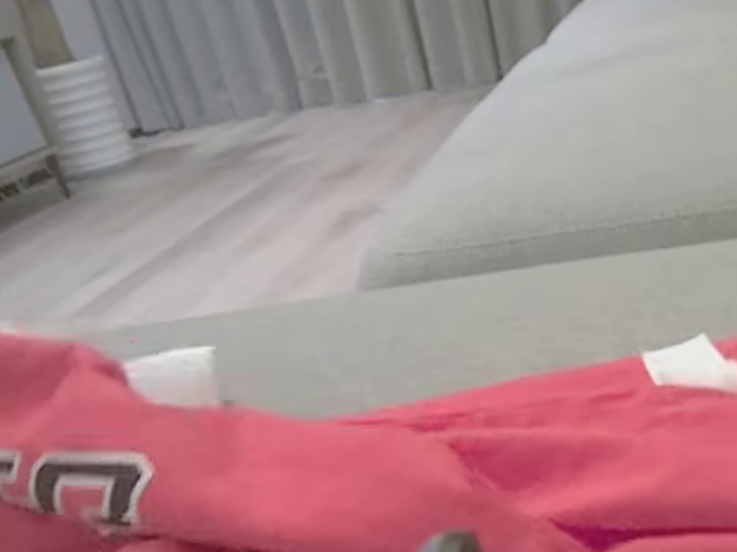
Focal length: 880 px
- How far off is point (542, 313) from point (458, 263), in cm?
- 31.8 centimetres
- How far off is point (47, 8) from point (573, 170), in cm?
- 339.5 centimetres
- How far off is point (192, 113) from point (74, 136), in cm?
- 89.5 centimetres
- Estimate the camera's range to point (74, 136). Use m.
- 3.636 metres
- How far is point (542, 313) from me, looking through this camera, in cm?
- 39.5 centimetres
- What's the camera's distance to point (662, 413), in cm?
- 24.1 centimetres
